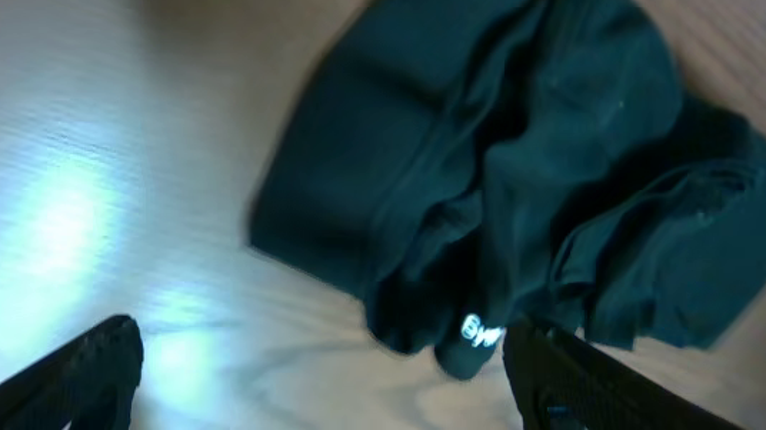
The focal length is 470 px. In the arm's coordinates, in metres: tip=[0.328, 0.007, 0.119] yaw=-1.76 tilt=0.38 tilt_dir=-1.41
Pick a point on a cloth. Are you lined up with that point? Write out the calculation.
Cloth: pixel (508, 180)
Spot straight below the gripper: (221, 157)
Error right in the picture ≈ 0.136 m
Error up in the picture ≈ -0.016 m
Picture right, in the arm's axes = (cos(yaw), sin(yaw)) = (cos(-1.76), sin(-1.76)) = (-0.188, -0.982)
Picture up, in the arm's axes = (-sin(yaw), cos(yaw)) = (0.982, -0.188)
Move = error right × picture right + error up × picture up = 0.136 × (-0.188, -0.982) + (-0.016) × (0.982, -0.188) = (-0.041, -0.131) m
Goal = tip + move = (0.328, 0.007) + (-0.041, -0.131) = (0.287, -0.124) m
Distance to move = √((-0.041)² + (-0.131)²) = 0.137 m
Lined up (within 0.02 m)? 0.137 ≥ 0.02, so no
